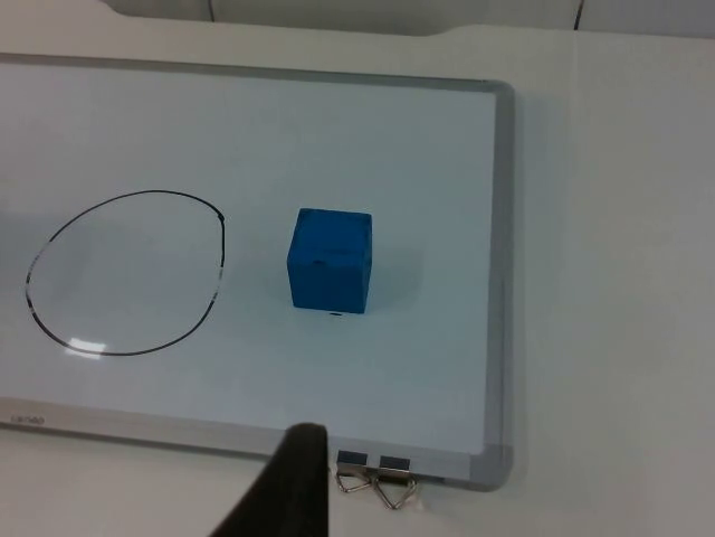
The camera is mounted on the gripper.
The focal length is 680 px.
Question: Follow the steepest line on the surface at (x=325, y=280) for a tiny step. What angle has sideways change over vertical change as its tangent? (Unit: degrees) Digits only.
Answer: 1

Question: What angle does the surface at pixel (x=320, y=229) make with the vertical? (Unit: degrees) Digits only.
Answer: 89

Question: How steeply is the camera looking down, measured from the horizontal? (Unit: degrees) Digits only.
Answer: 49

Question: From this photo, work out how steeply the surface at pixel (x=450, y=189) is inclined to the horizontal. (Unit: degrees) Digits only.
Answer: 0

